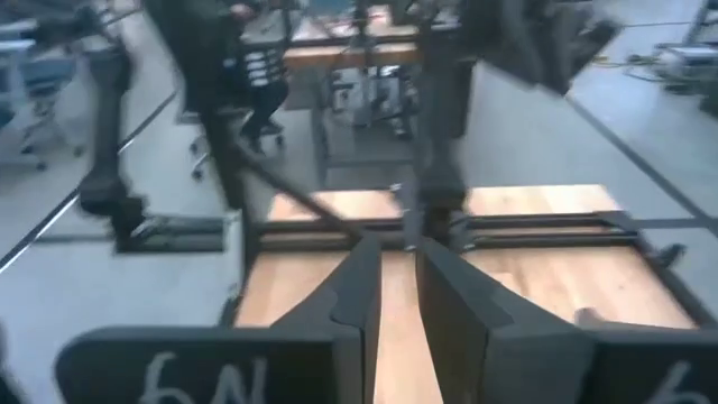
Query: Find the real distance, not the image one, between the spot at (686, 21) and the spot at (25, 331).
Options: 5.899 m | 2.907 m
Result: 5.899 m
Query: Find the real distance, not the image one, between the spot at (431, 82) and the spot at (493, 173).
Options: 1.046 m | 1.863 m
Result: 1.863 m
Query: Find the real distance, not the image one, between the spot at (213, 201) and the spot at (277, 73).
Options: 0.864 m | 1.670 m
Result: 0.864 m
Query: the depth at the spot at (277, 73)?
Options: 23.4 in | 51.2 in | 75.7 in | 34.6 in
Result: 75.7 in
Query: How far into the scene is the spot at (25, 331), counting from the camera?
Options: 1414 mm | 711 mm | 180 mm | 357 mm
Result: 1414 mm
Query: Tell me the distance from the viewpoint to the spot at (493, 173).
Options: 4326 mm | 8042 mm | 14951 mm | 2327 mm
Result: 2327 mm
